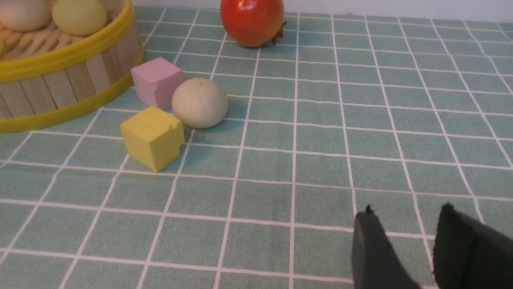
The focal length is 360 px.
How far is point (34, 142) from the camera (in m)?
0.332
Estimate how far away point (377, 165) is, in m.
0.322
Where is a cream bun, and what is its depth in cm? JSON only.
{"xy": [199, 103], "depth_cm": 32.9}
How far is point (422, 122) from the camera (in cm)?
36.8
